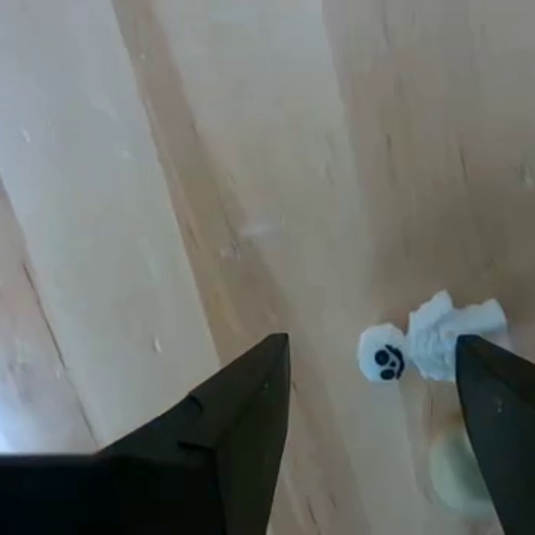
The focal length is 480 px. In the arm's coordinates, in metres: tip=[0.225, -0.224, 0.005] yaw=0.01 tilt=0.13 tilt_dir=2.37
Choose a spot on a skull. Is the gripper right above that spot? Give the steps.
Skull: pixel (381, 358)
Going straight down, the gripper lands at: (376, 335)
Gap right in the picture: about 0.002 m
Gap up in the picture: about -0.006 m
Picture right, in the arm's axes = (cos(yaw), sin(yaw)) = (cos(0.01), sin(0.01)) = (1.000, 0.010)
Picture up, in the arm's axes = (-sin(yaw), cos(yaw)) = (-0.010, 1.000)
Move = gap right * picture right + gap up * picture up = 0.002 * (1.000, 0.010) + (-0.006) * (-0.010, 1.000) = (0.002, -0.006) m
Target = tip + move = (0.225, -0.224) + (0.002, -0.006) = (0.227, -0.230) m
Length of the move = sqrt(0.002^2 + (-0.006)^2) = 0.006 m
Lined up (within 0.02 m)? 0.006 < 0.02, so yes
